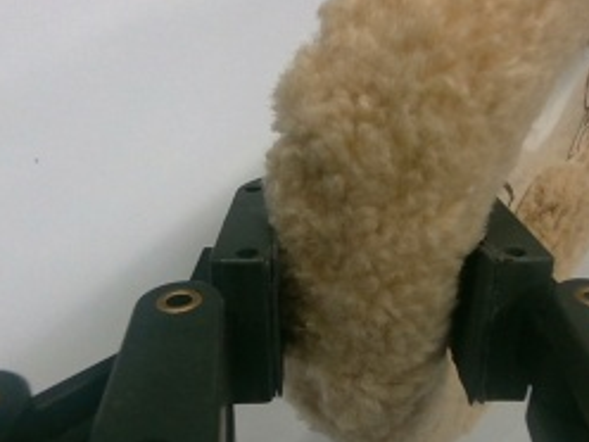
What's the additional depth of pixel (222, 134) compared with pixel (295, 369), in m? A rough figure will do.
Answer: About 0.11 meters.
Where along the depth axis is pixel (108, 200), counting from the camera, in m? A rough figure will do.
Answer: About 0.18 meters.
what's the real distance pixel (222, 134) to pixel (454, 181)
[m] A rough figure will do.
Answer: About 0.14 meters.
Please tell me the depth of pixel (454, 181) as seen from the camera. [m] A rough figure will do.
Answer: About 0.08 meters.
Say the depth of pixel (343, 257). [m] A rough figure will do.
Answer: About 0.09 meters.
Estimate the camera's range to pixel (556, 32). [m] A rough figure will do.
Answer: About 0.08 meters.
Along the viewing direction, how far away is pixel (312, 305), in m? A rough figure will do.
Answer: About 0.09 meters.
Could you work out the distance between pixel (108, 200) and pixel (312, 305), in m? A rough figure will do.
Answer: About 0.11 meters.
